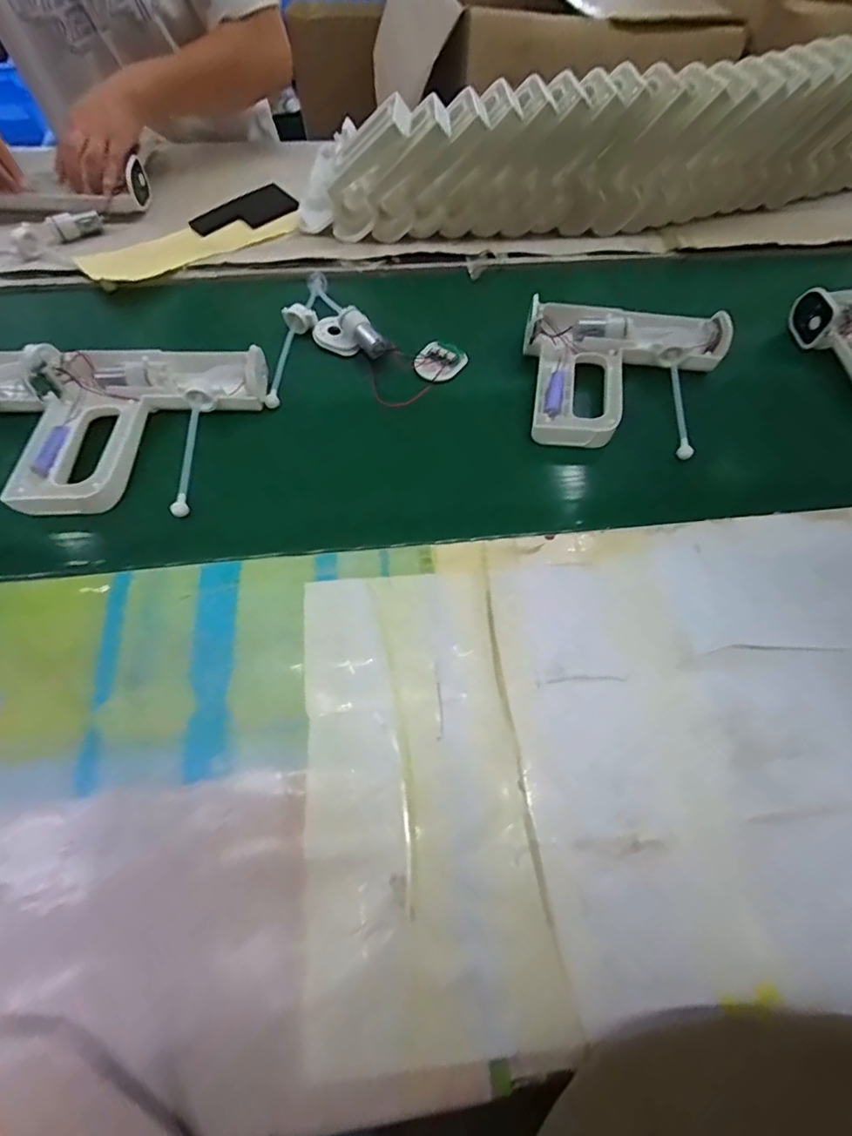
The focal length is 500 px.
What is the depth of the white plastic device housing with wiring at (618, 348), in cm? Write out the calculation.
Edges: (522, 348), (730, 348)
Actual size ≈ 21.6 cm
Size in pixels = 730 − 522 = 208 px
Distance = focal length × actual size ÷ size in pixels = 500 × 21.6 ÷ 208 = 51.9 cm
